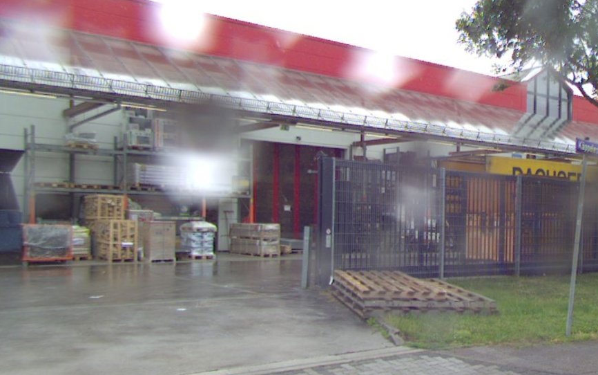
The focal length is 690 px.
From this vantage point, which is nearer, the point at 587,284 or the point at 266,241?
the point at 587,284

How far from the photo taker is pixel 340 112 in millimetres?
30643

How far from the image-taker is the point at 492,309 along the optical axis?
32.4ft

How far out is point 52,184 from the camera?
23.2 m

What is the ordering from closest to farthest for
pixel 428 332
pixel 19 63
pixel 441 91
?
pixel 428 332 → pixel 19 63 → pixel 441 91

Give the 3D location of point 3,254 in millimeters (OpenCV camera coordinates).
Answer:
(-7621, 1734, 19413)

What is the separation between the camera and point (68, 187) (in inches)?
930

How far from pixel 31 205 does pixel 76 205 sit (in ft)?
7.21

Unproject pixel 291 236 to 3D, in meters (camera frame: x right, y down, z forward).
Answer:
(-0.26, 2.09, 30.26)

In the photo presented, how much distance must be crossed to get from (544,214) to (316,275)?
767cm

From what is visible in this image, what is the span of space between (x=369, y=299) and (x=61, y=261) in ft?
44.4

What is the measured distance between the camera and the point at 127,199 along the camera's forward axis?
25.8m

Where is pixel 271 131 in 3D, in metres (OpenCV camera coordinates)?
(-1.02, -2.22, 28.97)

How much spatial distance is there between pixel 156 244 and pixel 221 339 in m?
13.7

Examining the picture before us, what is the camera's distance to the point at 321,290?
13.2 meters

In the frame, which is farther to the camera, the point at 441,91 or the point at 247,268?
the point at 441,91

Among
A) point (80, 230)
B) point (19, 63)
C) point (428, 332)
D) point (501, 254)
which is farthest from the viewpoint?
point (19, 63)

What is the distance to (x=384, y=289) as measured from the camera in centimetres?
1000

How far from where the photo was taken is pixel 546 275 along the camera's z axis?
52.6ft

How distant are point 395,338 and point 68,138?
18.4 metres

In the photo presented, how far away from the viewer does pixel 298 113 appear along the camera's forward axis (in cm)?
2387

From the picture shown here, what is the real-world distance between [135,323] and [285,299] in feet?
9.68

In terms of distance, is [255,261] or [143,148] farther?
[143,148]
